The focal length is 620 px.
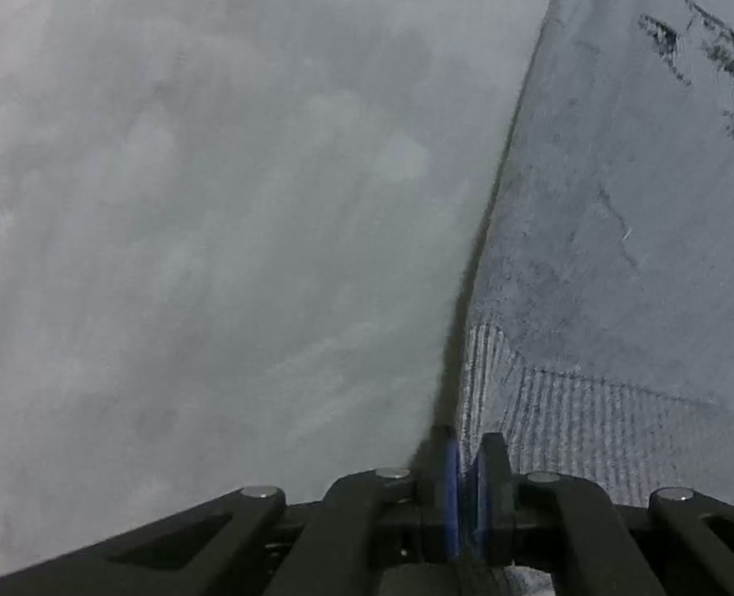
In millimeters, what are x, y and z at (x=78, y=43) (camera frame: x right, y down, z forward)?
(-95, -80, 170)

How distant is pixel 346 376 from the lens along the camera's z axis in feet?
0.51

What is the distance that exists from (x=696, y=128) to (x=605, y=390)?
167mm

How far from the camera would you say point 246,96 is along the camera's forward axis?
7.15 inches

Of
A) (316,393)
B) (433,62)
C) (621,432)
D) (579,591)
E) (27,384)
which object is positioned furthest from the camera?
(433,62)

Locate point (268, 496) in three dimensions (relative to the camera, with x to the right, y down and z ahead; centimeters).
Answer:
(-1.7, 3.2, 9.7)

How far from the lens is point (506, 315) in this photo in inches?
6.95

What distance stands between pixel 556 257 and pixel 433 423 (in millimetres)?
75

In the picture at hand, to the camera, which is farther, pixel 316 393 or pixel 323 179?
pixel 323 179

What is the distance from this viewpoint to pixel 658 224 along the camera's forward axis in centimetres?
22.2

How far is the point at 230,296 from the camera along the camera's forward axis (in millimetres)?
153

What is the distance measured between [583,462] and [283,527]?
10.3 cm

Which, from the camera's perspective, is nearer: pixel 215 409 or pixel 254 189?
pixel 215 409

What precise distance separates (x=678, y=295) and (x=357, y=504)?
0.548 ft

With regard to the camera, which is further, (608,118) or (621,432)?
(608,118)

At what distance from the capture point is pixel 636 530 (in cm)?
8.6

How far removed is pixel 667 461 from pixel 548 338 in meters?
0.06

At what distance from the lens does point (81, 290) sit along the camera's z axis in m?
0.14

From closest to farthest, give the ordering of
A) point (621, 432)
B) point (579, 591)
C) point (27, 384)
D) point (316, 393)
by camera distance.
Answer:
point (579, 591) → point (27, 384) → point (316, 393) → point (621, 432)

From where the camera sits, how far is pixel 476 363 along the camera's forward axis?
0.543 ft

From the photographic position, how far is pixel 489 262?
0.597ft

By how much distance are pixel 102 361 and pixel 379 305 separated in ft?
0.24

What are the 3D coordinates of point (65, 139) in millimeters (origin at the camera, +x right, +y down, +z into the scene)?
(-86, -44, 155)
